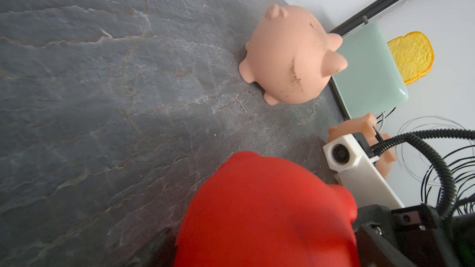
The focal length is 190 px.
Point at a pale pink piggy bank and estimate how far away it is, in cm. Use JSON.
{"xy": [291, 61], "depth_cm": 21.0}
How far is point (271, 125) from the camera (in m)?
0.26
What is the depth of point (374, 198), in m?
0.20
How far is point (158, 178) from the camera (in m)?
0.13
